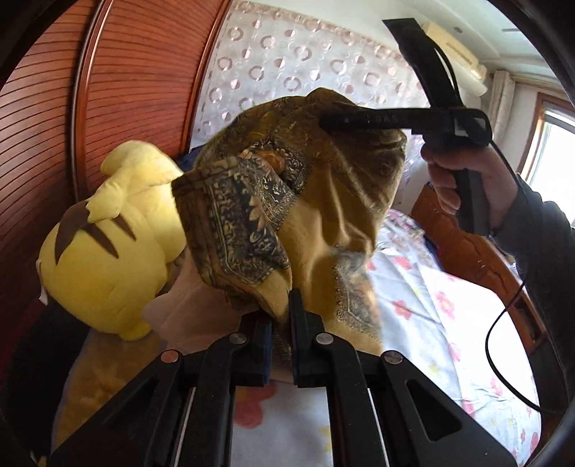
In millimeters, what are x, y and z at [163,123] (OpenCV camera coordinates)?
(-476, -479, 705)

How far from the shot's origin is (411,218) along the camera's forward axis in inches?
79.35

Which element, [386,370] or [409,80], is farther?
[409,80]

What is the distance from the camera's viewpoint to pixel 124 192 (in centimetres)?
26.5

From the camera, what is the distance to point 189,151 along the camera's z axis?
1.02 metres

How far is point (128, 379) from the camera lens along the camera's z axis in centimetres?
24.3

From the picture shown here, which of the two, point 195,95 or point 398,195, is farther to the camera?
point 398,195

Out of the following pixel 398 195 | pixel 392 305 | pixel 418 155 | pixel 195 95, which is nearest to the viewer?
pixel 392 305

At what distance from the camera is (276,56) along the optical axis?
1339 millimetres

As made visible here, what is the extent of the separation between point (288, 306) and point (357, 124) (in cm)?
13.6

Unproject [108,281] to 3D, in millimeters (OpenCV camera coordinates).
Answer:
(-237, 53, 232)

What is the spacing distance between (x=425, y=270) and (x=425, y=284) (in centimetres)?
4.6

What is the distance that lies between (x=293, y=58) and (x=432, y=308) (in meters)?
1.93

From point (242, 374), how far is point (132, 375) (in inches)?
13.48

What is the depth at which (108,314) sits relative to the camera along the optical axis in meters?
0.23

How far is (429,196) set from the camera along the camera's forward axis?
1797 mm

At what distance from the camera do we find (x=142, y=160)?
0.947 ft

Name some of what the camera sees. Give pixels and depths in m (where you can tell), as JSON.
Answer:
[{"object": "mustard paisley scarf", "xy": [323, 200]}, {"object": "floral bedspread", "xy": [449, 323], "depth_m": 0.251}, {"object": "yellow plush toy", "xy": [107, 251], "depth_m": 0.241}]
